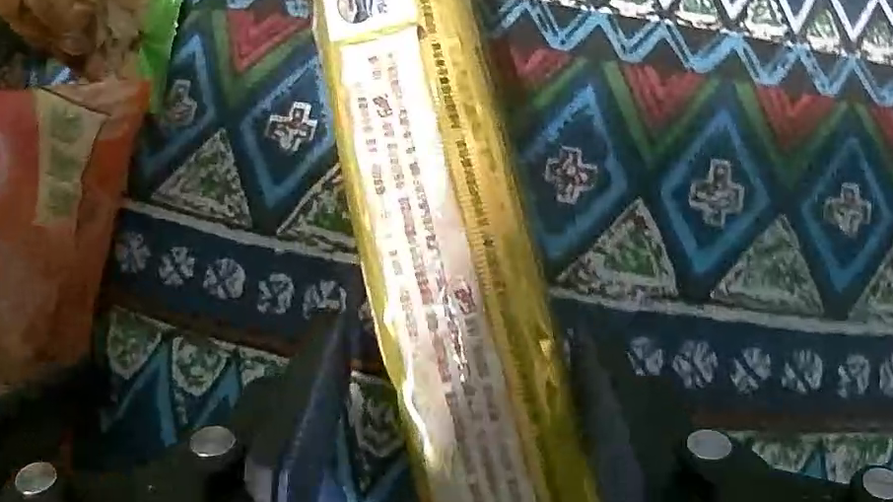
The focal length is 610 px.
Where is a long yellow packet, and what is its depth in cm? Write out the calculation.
Pixel: (458, 294)
Edge pixels: (389, 372), (554, 331)
Span in the image = √((554 - 389)² + (372 - 331)²) = 170 px
True span ≈ 3.1 cm
Distance from the camera = focal length · true span / span in the image = 610 · 3.1 / 170 = 11.1 cm
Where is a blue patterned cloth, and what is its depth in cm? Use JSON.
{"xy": [819, 48], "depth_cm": 12.2}
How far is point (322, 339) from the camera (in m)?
0.10
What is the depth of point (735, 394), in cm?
11.0
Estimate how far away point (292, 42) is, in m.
0.13
